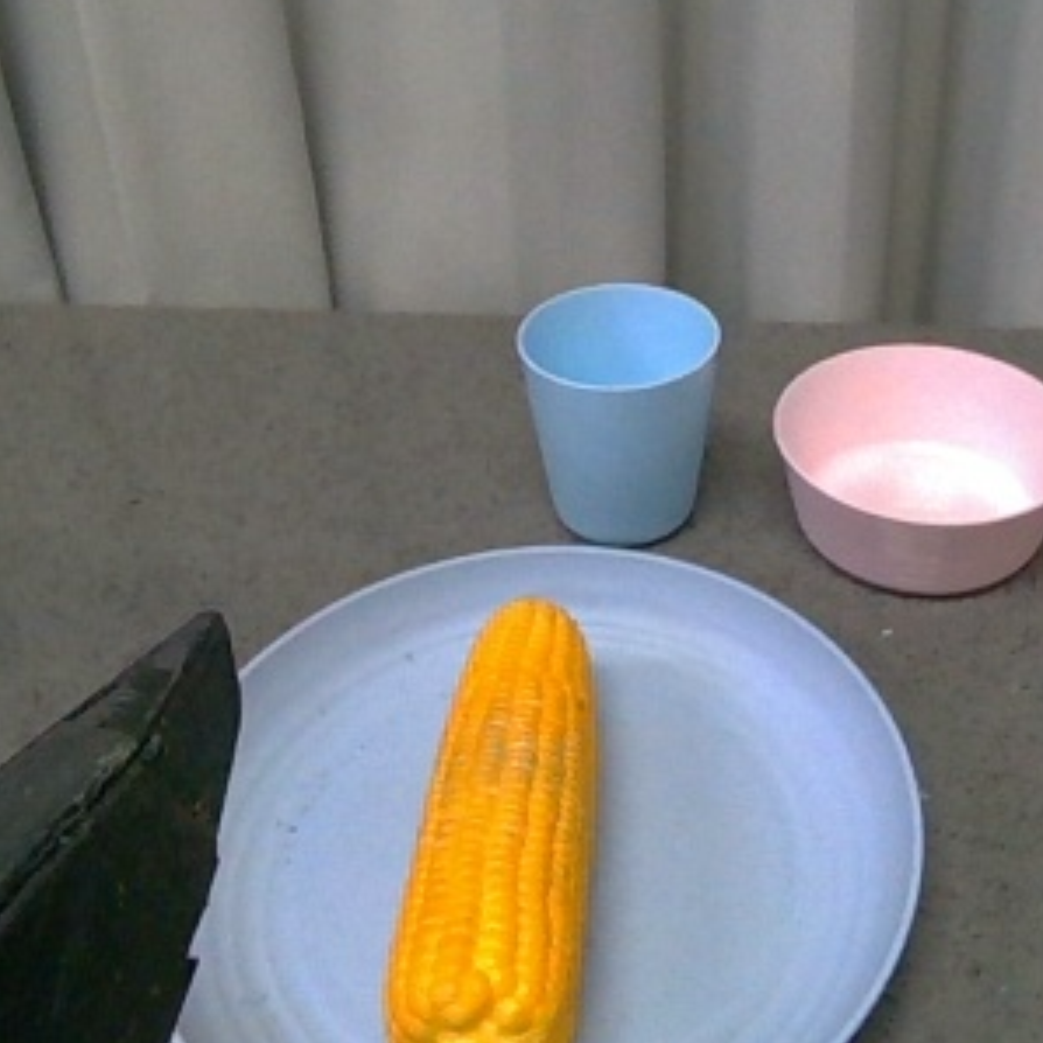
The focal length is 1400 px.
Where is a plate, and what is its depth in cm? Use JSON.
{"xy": [757, 869], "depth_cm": 41.5}
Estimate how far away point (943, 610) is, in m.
0.521
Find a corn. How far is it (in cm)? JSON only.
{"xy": [484, 964], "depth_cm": 33.8}
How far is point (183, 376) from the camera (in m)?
0.667
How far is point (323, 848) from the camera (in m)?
0.420
